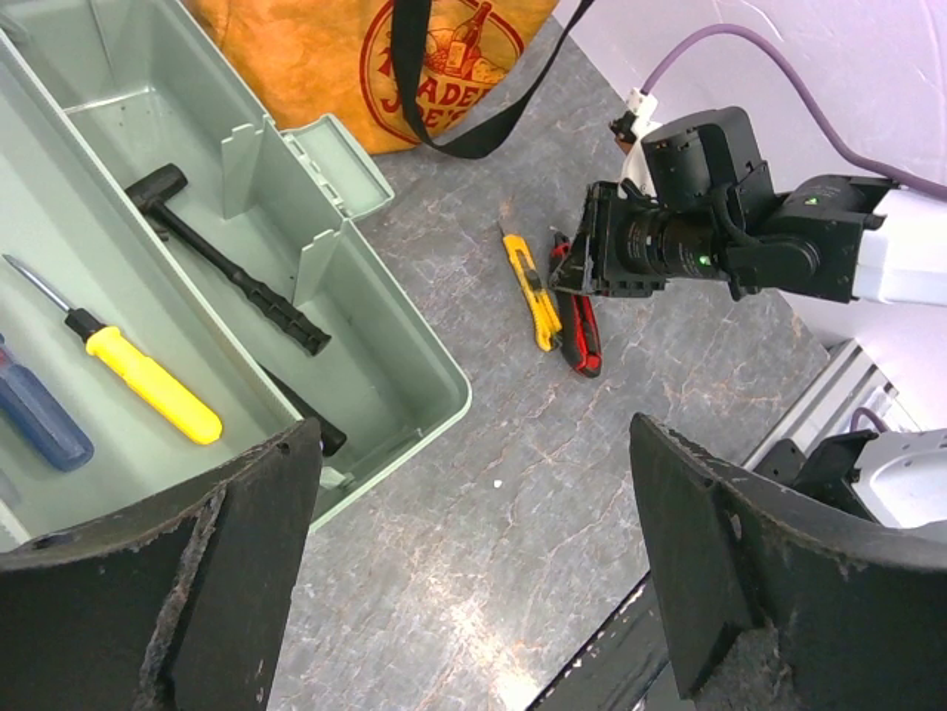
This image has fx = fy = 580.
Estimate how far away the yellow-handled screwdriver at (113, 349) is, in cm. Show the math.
True size ≈ 14.5 cm
Edges: (17, 267), (218, 439)
Size in pixels = sqrt((218 - 17)^2 + (439 - 267)^2) = 265 px
Distance = focal length * true size / size in pixels = 580 * 14.5 / 265 = 31.7 cm
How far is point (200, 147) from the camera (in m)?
0.521
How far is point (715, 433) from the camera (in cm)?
61.6
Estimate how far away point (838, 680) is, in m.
0.066
